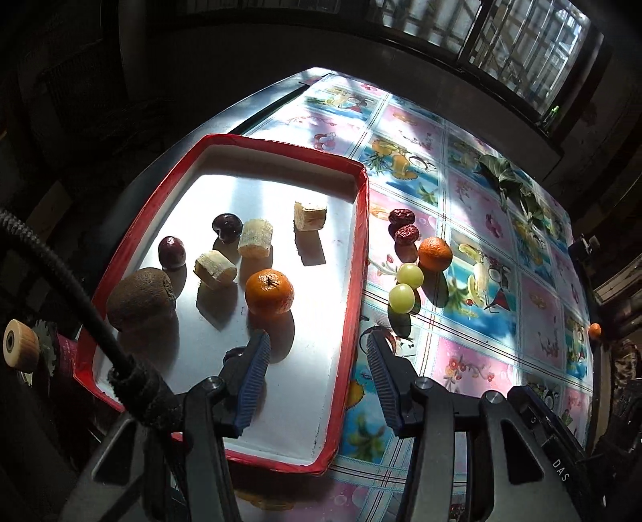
the point at x=151, y=308 camera depth: 143 mm
the point at x=408, y=112 or the point at x=227, y=164 farther away: the point at x=408, y=112
the point at x=256, y=197 z distance from camera: 248 mm
distance from camera to the point at x=311, y=445: 149 mm
the point at x=208, y=402/the point at x=220, y=343 farther from lens: the point at x=220, y=343
